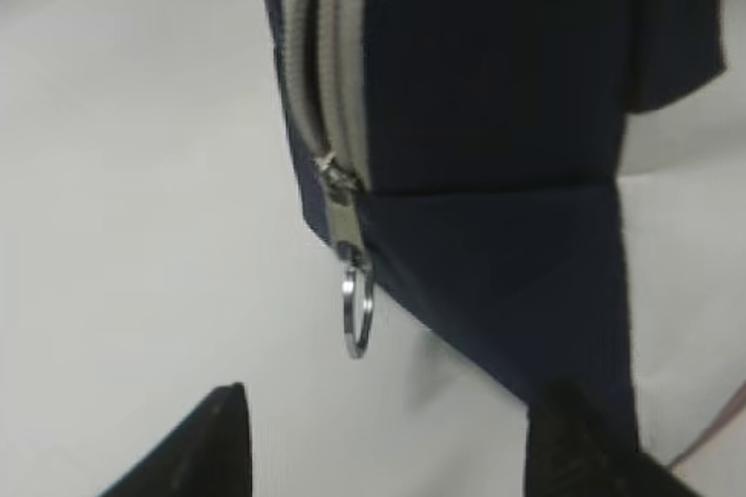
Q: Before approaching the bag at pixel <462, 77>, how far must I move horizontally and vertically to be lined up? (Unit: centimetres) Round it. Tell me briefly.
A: Move 1 centimetre right and 5 centimetres up to align with the bag at pixel <462, 77>.
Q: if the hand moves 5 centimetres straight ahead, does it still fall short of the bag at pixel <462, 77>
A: No
